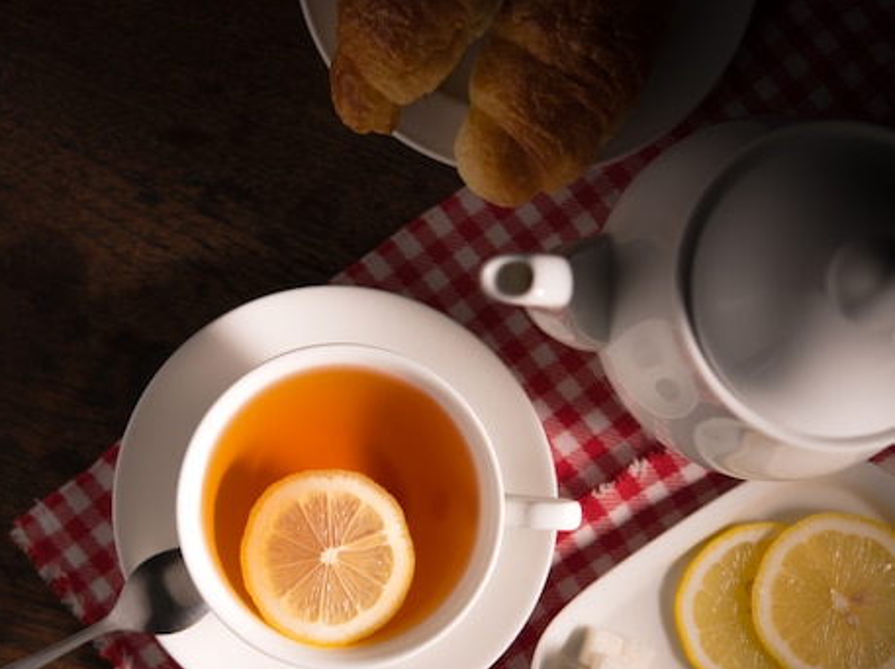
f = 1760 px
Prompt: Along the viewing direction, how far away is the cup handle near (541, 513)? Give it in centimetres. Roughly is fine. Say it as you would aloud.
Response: fifty-four centimetres

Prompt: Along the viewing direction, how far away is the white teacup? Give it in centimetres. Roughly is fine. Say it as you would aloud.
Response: fifty-nine centimetres

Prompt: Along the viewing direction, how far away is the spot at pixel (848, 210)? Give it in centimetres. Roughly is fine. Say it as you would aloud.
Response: forty-eight centimetres

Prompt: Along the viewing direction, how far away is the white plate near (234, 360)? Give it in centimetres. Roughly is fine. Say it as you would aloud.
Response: fifty-eight centimetres

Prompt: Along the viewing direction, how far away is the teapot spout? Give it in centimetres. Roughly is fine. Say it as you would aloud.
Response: forty-eight centimetres

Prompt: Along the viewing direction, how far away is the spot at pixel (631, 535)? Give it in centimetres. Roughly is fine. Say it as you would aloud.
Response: sixty centimetres

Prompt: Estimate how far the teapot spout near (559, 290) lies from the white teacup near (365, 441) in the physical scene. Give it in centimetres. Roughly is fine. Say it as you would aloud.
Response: thirteen centimetres

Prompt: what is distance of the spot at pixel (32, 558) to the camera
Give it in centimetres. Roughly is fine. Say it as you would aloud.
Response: sixty-one centimetres

